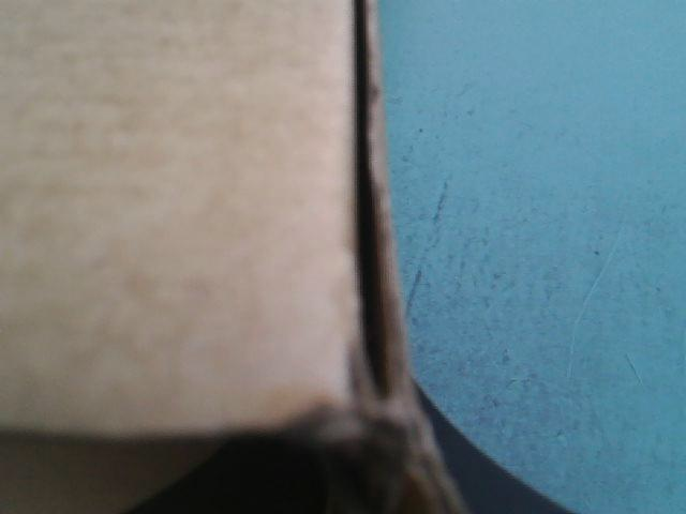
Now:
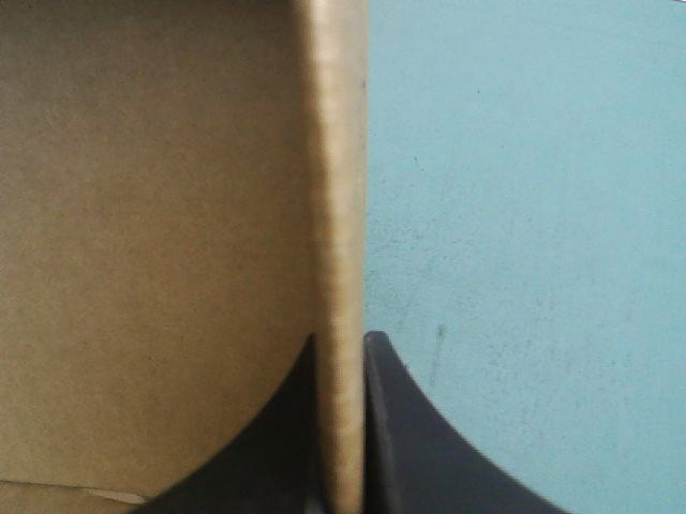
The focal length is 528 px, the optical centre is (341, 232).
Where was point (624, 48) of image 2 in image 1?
out of view
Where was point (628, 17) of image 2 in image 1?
out of view
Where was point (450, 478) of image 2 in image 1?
on the gripper
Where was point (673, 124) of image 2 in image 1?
out of view
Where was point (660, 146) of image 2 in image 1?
out of view
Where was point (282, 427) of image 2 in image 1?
on the gripper
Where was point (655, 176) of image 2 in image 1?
out of view
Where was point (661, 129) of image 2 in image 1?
out of view
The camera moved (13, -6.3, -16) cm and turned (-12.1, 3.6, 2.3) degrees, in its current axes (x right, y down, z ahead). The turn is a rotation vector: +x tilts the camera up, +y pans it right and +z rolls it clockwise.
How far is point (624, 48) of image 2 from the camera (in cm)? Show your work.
Match in image 1: out of view, so can't triangulate
Depth by eye ≈ 48.1 cm
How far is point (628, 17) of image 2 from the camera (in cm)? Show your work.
Match in image 1: out of view, so can't triangulate
Depth by eye ≈ 49.1 cm
